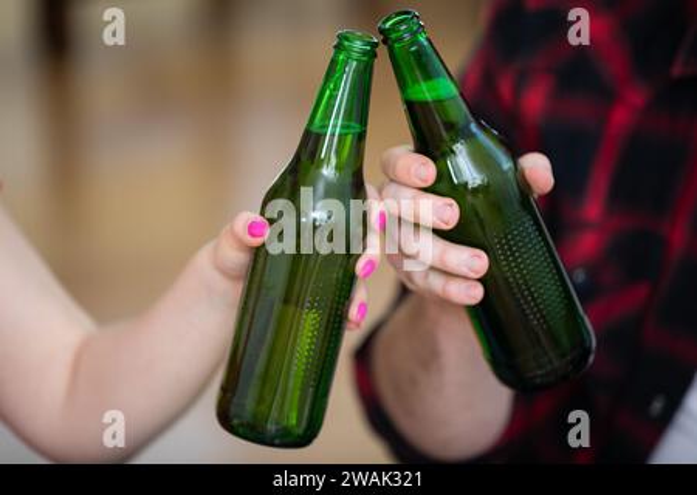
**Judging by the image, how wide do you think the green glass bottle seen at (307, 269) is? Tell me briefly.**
0.05m

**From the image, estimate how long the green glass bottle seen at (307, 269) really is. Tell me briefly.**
Best guess, 0.22m.

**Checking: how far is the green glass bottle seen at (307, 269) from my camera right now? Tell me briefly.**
About 0.90m.

